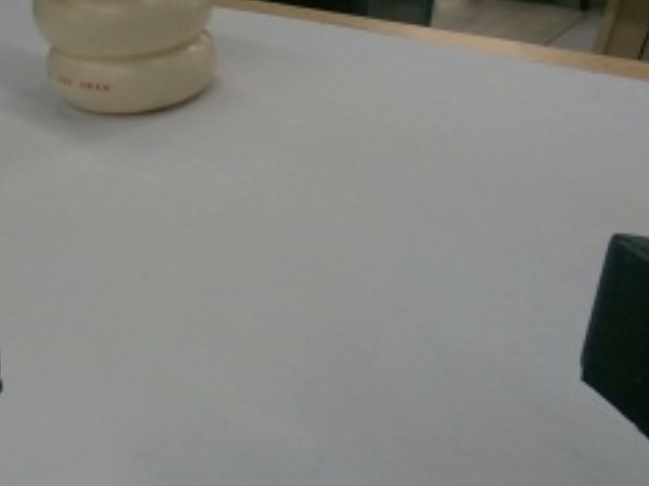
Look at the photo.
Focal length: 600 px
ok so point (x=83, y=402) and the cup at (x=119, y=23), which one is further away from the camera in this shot the cup at (x=119, y=23)
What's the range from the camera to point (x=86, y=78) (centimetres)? 32.0 centimetres
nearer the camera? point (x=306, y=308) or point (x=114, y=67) point (x=306, y=308)
